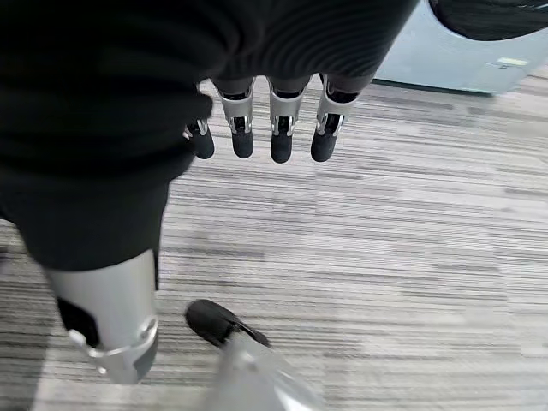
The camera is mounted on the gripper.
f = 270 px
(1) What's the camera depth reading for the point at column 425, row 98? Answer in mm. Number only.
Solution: 814
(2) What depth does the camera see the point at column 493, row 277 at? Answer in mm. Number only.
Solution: 633
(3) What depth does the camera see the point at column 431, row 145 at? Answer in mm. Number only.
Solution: 751
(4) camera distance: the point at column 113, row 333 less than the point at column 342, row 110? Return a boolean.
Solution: True
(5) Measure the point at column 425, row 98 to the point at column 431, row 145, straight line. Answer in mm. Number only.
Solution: 173
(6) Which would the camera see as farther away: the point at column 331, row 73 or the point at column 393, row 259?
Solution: point at column 393, row 259
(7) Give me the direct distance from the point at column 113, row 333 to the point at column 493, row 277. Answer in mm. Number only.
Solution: 821
